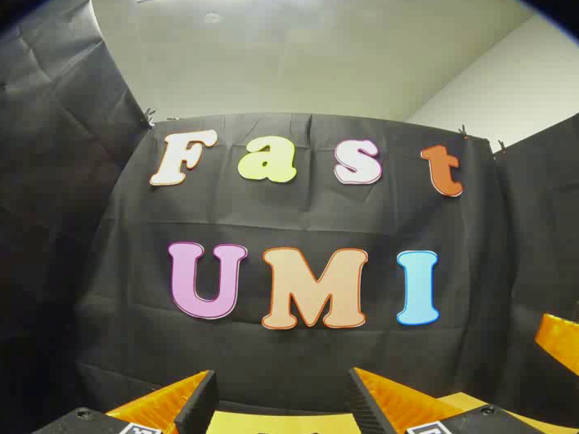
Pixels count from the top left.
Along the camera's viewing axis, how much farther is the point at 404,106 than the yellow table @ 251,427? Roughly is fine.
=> approximately 184 cm
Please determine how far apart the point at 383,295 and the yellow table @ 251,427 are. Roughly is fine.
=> approximately 62 cm
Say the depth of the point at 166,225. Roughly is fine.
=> approximately 92 cm
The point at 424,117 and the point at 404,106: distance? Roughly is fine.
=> approximately 24 cm
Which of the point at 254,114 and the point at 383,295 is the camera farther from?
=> the point at 254,114
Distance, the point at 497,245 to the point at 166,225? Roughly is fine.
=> approximately 124 cm
